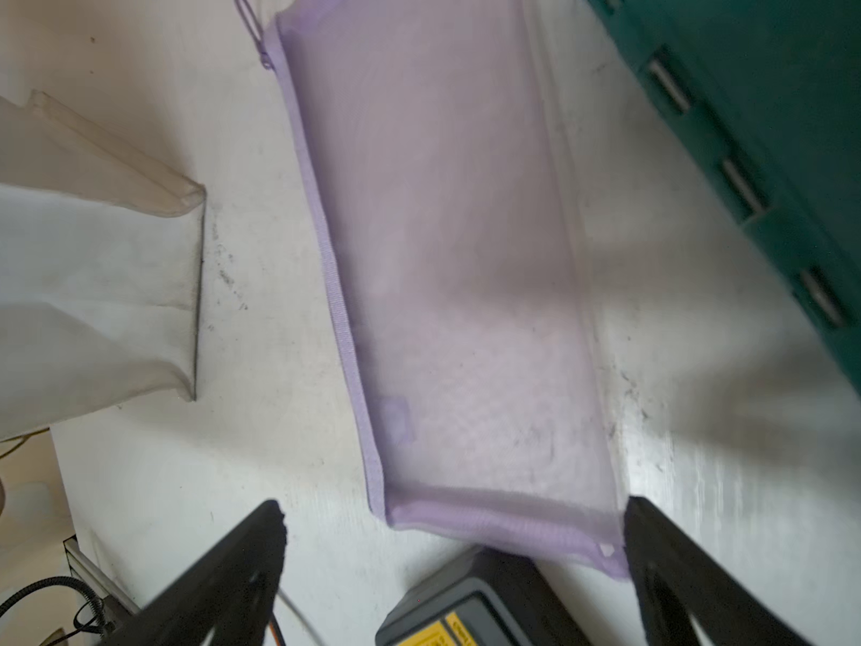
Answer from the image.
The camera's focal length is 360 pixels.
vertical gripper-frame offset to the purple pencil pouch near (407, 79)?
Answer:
10.2 cm up.
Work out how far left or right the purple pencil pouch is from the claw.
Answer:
1.6 cm left.
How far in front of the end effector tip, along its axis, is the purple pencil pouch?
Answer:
9.6 cm.
